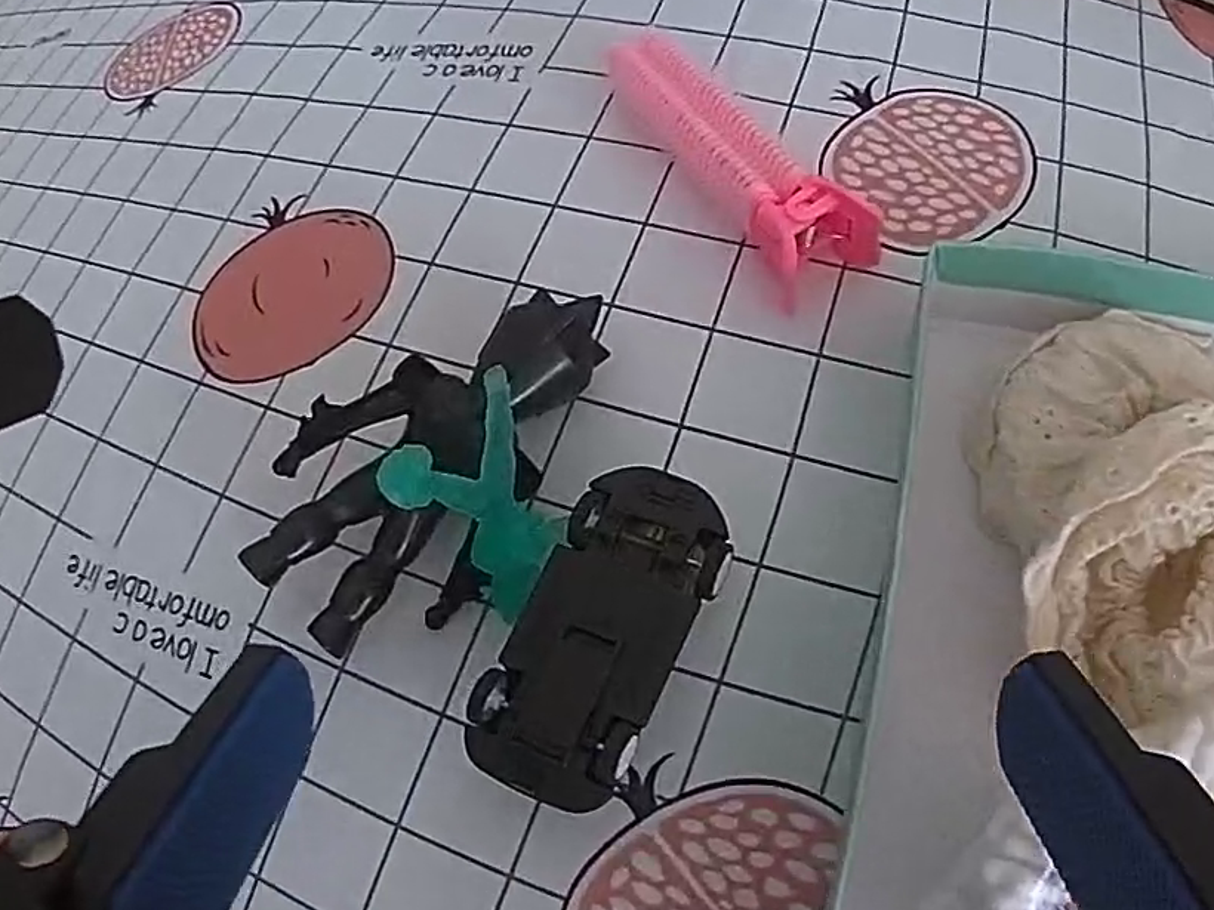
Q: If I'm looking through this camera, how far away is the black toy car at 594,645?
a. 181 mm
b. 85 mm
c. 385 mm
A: a
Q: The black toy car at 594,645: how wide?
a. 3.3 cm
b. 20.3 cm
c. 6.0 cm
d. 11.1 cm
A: a
